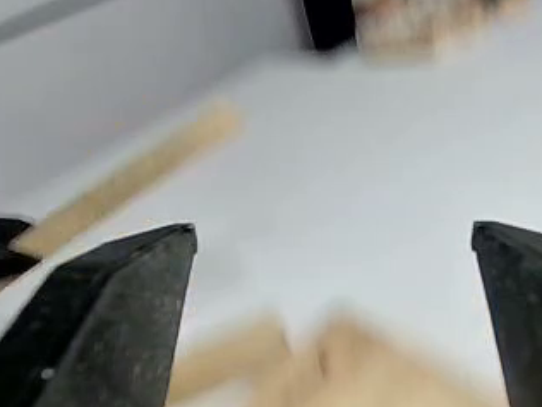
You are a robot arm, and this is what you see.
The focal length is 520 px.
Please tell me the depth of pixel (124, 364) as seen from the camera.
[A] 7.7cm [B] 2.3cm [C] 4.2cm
A
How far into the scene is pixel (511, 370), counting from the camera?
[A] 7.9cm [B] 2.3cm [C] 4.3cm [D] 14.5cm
A
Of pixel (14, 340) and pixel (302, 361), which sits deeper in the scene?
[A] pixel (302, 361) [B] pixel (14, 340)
A
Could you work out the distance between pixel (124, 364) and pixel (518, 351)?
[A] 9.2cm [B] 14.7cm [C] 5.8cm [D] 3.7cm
C
